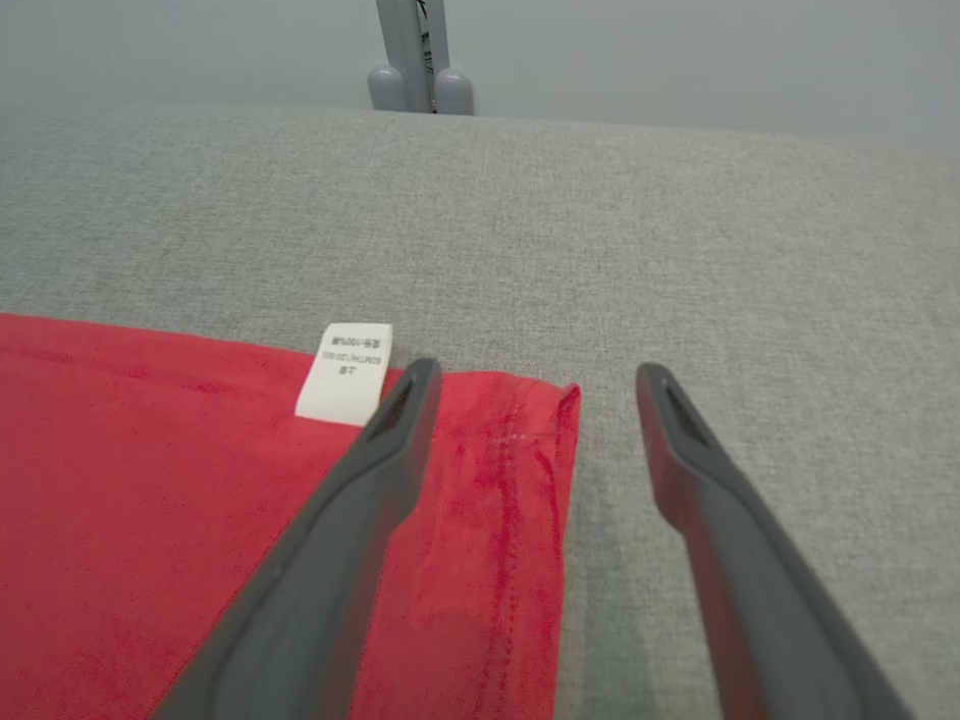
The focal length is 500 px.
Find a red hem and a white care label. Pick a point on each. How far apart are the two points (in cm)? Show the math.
Red hem: pixel (516, 466), depth ≈ 14.0 cm
White care label: pixel (345, 374), depth ≈ 15.0 cm
Difference in the image plane ≈ 5.8 cm
Depth difference = 15.0 - 14.0 = 1.0 cm
Total distance = √(difference in the image plane² + depth difference²) = √(5.8² + 1.0²) = 5.9 cm
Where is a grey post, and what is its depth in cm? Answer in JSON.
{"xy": [411, 47], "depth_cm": 50.0}
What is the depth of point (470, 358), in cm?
16.8
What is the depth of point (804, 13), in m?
0.447
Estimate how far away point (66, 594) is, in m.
0.117
